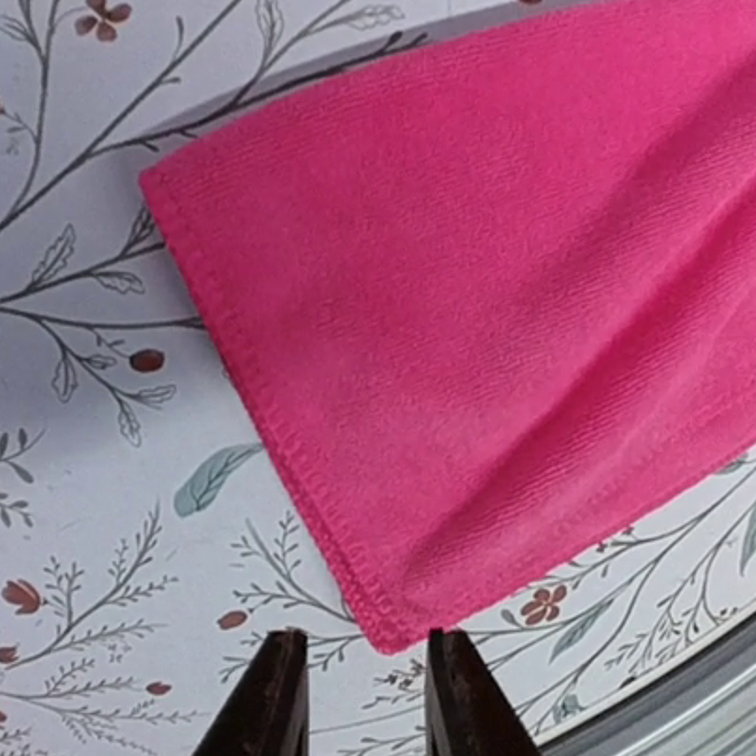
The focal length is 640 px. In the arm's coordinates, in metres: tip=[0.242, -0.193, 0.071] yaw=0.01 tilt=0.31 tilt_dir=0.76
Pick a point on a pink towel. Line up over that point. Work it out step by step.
Pink towel: pixel (514, 274)
Spot straight below the gripper: (308, 481)
Offset right in the picture ≈ 0.052 m
Offset up in the picture ≈ 0.050 m
Picture right, in the arm's axes = (cos(yaw), sin(yaw)) = (cos(0.01), sin(0.01)) = (1.000, 0.010)
Picture up, in the arm's axes = (-sin(yaw), cos(yaw)) = (-0.010, 1.000)
Move = offset right × picture right + offset up × picture up = 0.052 × (1.000, 0.010) + 0.050 × (-0.010, 1.000) = (0.051, 0.051) m
New position = tip + move = (0.242, -0.193) + (0.051, 0.051) = (0.293, -0.142) m
Length of the move = √(0.051² + 0.051²) = 0.072 m
Lined up before moving (within 0.02 m)? 0.072 ≥ 0.02, so no
